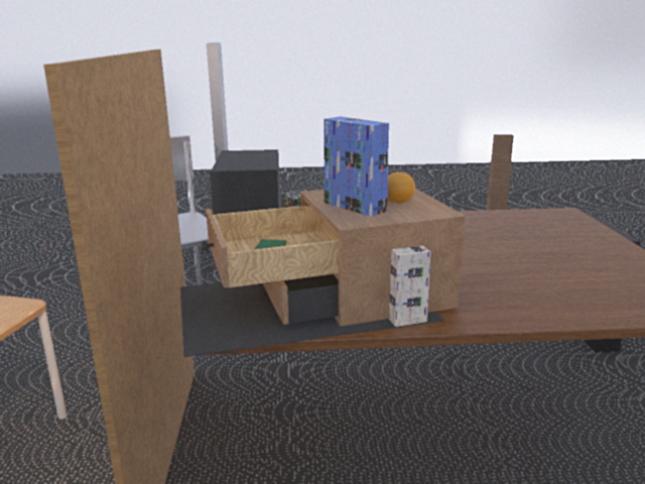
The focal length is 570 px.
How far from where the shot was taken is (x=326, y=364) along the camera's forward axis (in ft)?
7.904

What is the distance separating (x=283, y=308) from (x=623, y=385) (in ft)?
5.339

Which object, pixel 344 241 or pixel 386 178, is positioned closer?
pixel 344 241

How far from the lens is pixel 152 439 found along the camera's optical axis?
165.7 centimetres

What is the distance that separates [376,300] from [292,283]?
0.273 meters

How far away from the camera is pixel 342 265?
128.6cm

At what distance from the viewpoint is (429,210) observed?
1.388 meters

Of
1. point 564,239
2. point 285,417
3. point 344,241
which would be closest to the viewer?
point 344,241

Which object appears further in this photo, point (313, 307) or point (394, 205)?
point (394, 205)

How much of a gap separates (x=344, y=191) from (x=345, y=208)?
0.140 feet

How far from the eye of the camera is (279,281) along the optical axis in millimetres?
1312

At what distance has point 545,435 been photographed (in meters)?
1.976

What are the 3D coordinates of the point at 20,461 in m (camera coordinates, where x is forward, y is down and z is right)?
(1.884, 0.719, -0.991)

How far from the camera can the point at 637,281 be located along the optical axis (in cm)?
155.6

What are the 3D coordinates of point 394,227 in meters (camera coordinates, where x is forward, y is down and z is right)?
(1.293, -0.033, 0.162)

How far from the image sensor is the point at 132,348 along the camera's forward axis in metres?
1.482

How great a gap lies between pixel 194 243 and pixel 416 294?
1.430m
